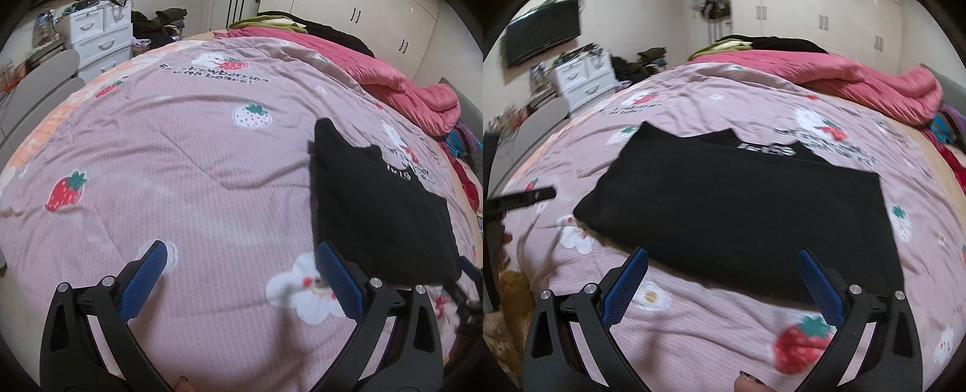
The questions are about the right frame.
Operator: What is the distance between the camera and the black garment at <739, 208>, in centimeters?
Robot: approximately 21.4 centimeters
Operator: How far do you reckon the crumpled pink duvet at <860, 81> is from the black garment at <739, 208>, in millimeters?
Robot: approximately 992 millimeters
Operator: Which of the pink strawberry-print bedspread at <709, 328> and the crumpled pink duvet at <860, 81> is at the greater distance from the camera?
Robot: the crumpled pink duvet
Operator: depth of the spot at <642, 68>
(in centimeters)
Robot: approximately 140.8 centimeters
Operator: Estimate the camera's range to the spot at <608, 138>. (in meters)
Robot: approximately 0.360 meters
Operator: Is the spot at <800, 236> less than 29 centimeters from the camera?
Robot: yes
